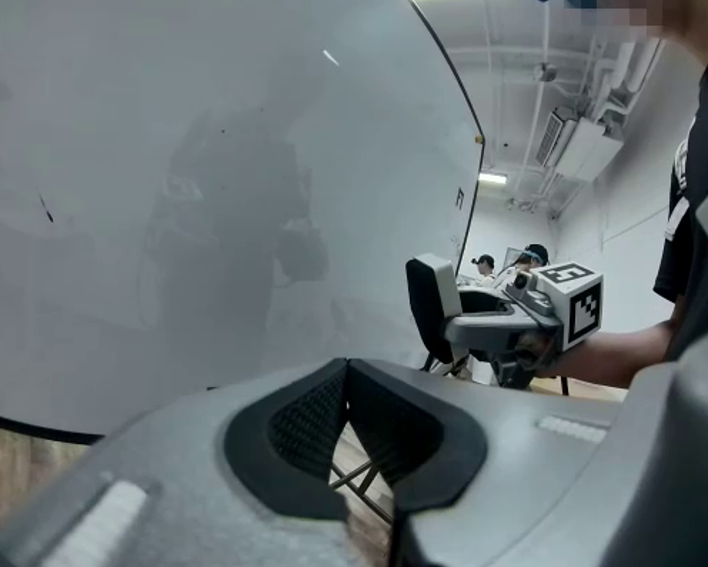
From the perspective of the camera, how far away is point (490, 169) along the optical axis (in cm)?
316.0

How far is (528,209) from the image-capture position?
3684mm

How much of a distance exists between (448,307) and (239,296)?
22.8 cm

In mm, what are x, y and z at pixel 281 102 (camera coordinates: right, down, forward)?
(-84, -209, 191)

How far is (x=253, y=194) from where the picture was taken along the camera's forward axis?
211mm

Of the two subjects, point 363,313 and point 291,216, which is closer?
point 291,216

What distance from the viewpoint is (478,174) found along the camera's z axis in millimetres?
717

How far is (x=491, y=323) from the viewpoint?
18.2cm

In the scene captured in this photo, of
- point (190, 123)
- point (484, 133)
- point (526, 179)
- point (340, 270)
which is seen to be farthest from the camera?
point (526, 179)

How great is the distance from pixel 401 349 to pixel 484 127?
3594mm

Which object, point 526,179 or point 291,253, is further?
point 526,179

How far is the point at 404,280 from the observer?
49.1 centimetres

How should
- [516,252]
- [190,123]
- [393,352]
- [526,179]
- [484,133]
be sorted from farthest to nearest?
[516,252] > [526,179] > [484,133] > [393,352] > [190,123]

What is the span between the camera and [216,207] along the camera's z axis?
18.8 cm

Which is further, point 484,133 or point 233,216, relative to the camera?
point 484,133

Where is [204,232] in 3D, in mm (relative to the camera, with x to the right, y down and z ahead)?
(-152, -49, 188)

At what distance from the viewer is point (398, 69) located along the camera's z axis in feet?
0.951

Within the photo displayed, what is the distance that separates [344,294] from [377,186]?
0.633 ft

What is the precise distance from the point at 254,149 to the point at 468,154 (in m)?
0.708

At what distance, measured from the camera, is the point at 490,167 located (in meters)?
3.150

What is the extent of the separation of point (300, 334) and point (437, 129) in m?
0.545

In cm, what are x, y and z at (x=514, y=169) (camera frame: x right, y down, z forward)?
(278.5, -187.6, 288.6)

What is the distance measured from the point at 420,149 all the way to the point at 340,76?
0.240m
